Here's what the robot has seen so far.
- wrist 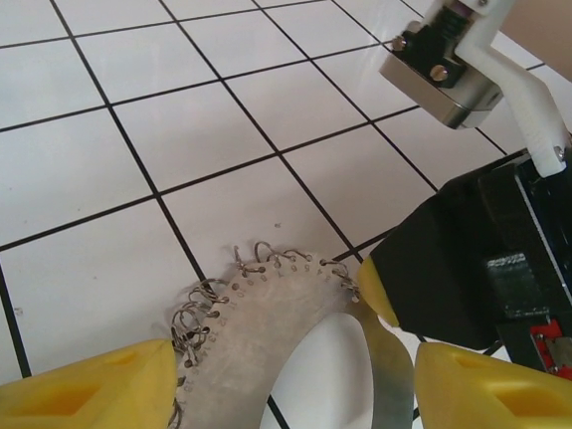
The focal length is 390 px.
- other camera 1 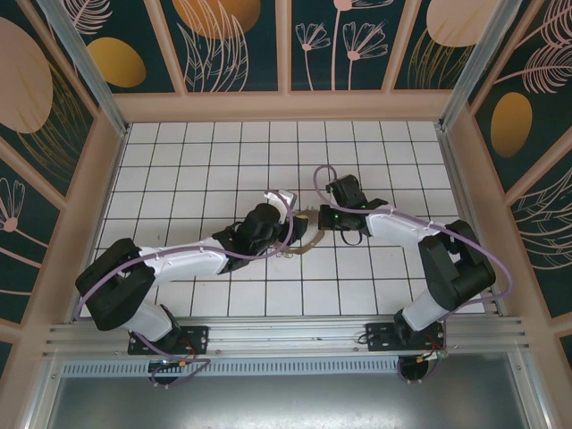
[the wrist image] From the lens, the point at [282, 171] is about 30.5cm away.
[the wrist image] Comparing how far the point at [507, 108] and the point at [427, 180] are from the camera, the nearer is the point at [427, 180].
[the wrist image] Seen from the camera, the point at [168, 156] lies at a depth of 29.5cm.
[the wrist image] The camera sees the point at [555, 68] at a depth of 49.7cm.
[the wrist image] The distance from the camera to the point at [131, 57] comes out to 35.5cm.
